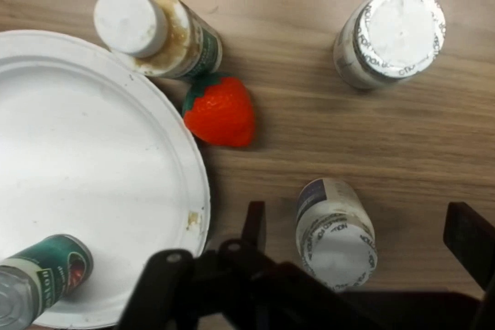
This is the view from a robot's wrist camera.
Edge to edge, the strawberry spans 1.7 in.
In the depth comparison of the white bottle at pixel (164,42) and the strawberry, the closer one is the white bottle.
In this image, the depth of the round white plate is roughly 10.0 in.
